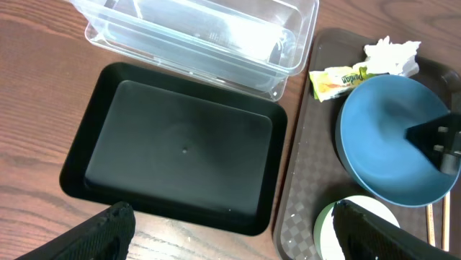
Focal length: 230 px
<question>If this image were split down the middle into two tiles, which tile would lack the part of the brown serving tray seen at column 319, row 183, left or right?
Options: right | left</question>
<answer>left</answer>
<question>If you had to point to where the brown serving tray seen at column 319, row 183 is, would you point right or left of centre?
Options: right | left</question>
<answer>right</answer>
